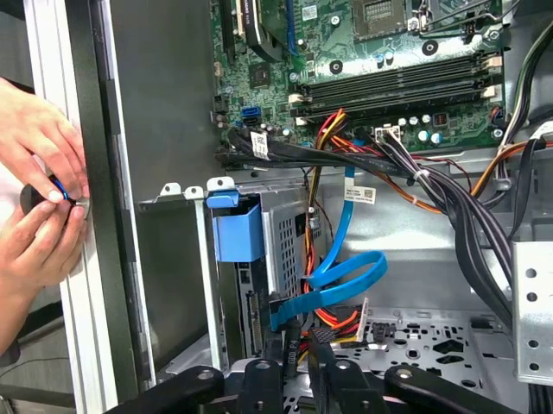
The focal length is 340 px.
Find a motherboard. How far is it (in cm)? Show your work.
Position in the image: (296, 60)
Edges: (215, 75), (502, 75)
Span in pixels = 502 - 215 = 287 px
Real span ≈ 24.3 cm
Depth = focal length * real span / span in pixels = 340 * 24.3 / 287 = 28.8 cm
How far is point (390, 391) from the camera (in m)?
0.11
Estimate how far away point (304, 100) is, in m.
0.30
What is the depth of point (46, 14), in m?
0.44
